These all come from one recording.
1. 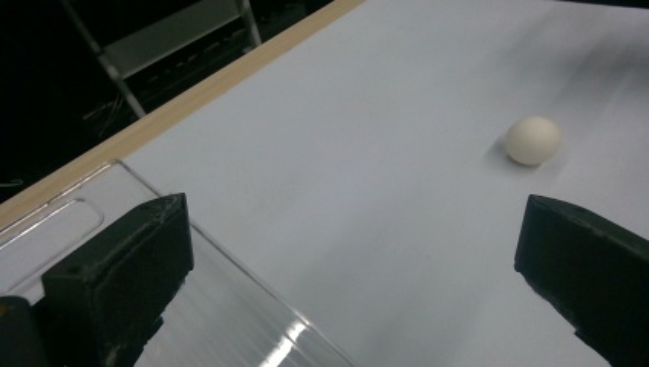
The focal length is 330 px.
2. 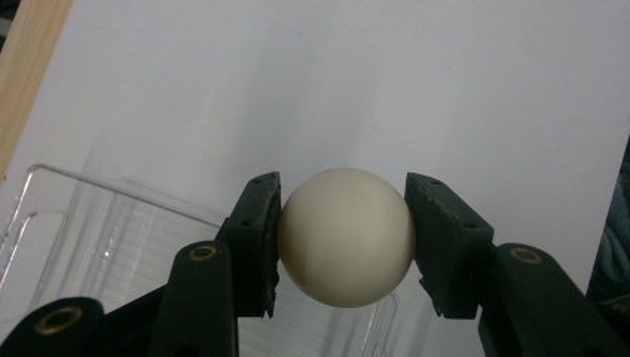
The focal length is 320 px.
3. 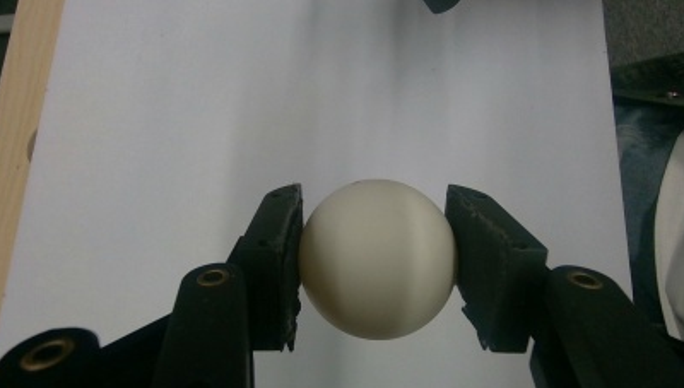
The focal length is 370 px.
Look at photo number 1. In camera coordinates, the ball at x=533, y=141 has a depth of 263 millimetres.
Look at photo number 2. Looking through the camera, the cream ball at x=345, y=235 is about 74 millimetres away.
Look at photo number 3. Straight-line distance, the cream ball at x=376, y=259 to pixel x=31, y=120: 478 millimetres.
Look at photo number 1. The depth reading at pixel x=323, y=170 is 327 millimetres.
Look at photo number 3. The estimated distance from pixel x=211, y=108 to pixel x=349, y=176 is 145 millimetres.
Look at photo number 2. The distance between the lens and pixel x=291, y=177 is 271 millimetres.
